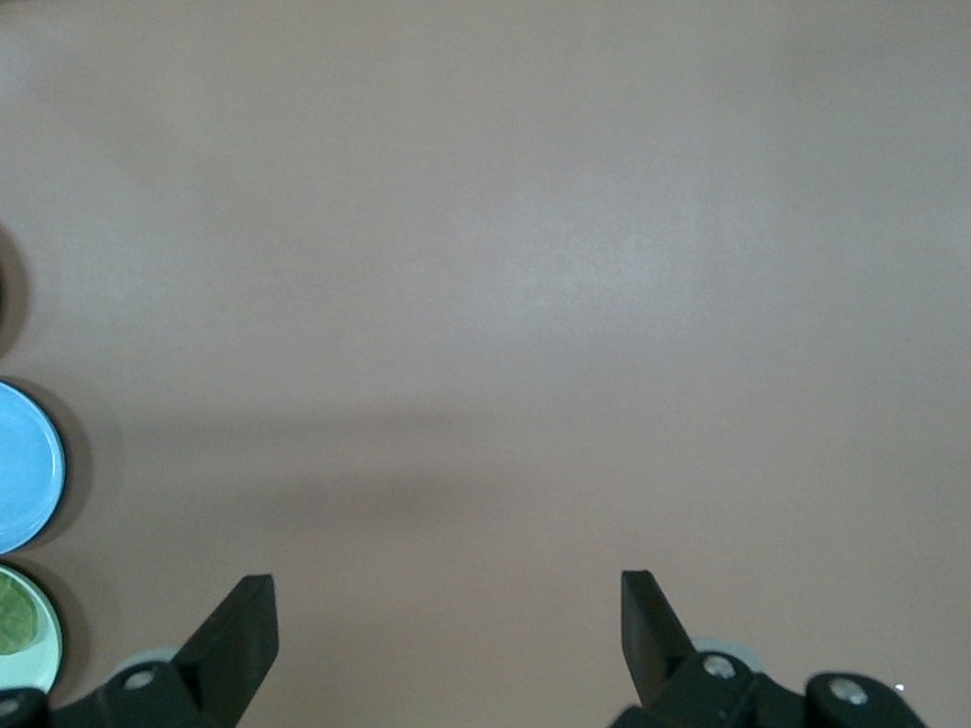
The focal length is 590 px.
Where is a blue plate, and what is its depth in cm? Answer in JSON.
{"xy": [32, 451], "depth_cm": 63.4}
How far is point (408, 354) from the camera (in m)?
0.64
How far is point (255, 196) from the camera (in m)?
0.62
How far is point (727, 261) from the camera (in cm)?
62.7
